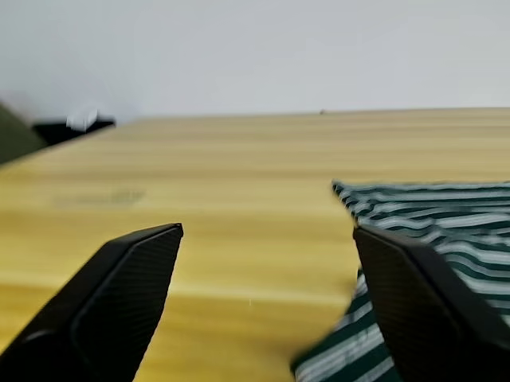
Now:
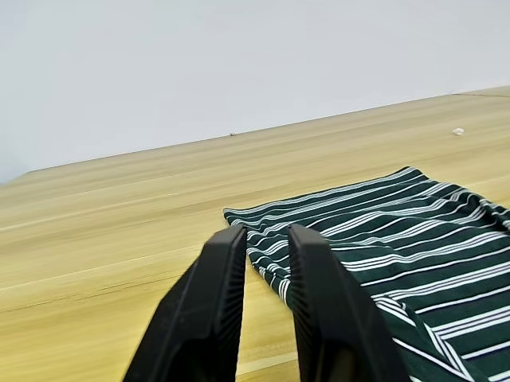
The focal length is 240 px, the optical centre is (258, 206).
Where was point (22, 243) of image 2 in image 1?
[156, 175]
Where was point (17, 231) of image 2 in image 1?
[149, 165]
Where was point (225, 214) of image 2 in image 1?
[334, 186]
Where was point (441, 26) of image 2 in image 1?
out of view
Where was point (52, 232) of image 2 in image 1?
[178, 172]
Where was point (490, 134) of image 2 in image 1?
out of view
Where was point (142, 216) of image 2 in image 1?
[251, 174]
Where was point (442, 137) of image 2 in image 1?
out of view
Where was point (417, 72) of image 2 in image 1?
out of view
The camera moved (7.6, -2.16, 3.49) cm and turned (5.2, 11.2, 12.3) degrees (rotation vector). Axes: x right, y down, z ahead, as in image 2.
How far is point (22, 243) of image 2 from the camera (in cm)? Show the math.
In image 1: (156, 175)
Lens distortion: small
Corrected for the turn = (156, 175) rotated by (-5.2, -11.2, -12.3) degrees = (93, 225)
Disparity in x = 93 - 22 = 71 px
Pixels from centre = 93 - 258 = -165 px
Depth = (focal length * move right - pixels from centre * move ahead) / disparity = (240 * 7.6 - (-165) * 3.49) / 71 = (1824 - (-575.85)) / 71 = 2399.85 / 71 = 33.8 cm
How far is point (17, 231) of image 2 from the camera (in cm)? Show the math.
In image 1: (149, 165)
Lens distortion: small
Corrected for the turn = (149, 165) rotated by (-5.2, -11.2, -12.3) degrees = (83, 216)
Disparity in x = 83 - 17 = 66 px
Pixels from centre = 83 - 258 = -175 px
Depth = (focal length * move right - pixels from centre * move ahead) / disparity = (240 * 7.6 - (-175) * 3.49) / 66 = (1824 - (-610.75)) / 66 = 2434.75 / 66 = 36.9 cm
